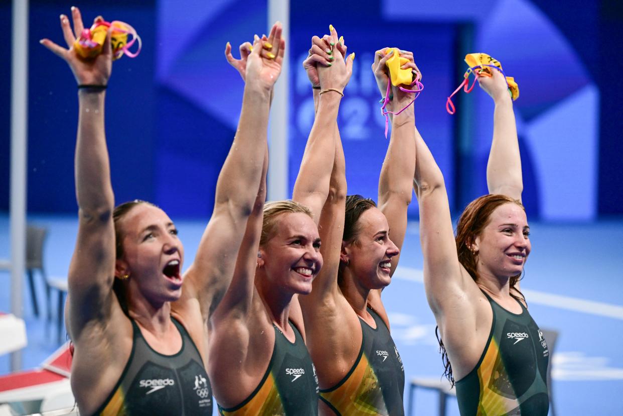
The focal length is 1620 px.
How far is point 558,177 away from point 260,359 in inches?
904

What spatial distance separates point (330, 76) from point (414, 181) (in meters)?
0.70

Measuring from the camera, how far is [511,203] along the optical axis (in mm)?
6223

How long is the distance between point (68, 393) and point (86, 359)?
3.07 metres

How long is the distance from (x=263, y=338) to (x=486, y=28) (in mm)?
21873

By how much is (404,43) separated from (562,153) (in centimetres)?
352

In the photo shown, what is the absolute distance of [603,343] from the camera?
46.8 ft

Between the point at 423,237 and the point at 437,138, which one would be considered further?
the point at 437,138

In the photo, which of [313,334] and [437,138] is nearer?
[313,334]

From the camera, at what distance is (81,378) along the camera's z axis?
13.2ft

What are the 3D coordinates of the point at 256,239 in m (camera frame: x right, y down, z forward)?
(-0.17, 0.10, 4.91)

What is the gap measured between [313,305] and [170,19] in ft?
50.9

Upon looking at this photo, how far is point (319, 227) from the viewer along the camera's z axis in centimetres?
574

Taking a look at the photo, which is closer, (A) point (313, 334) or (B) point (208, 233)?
(B) point (208, 233)

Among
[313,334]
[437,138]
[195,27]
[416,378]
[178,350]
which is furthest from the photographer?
[437,138]

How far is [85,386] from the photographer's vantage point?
4023 millimetres

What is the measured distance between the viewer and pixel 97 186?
3.82 metres

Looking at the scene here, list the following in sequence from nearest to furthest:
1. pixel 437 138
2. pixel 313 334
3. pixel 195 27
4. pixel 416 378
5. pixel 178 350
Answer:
pixel 178 350 < pixel 313 334 < pixel 416 378 < pixel 195 27 < pixel 437 138

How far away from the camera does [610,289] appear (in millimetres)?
19234

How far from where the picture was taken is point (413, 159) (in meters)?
6.14

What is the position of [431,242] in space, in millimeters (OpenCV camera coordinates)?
(437, 125, 5910)

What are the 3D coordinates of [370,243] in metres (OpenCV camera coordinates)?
(0.21, 0.13, 5.67)

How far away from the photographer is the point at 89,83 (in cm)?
389
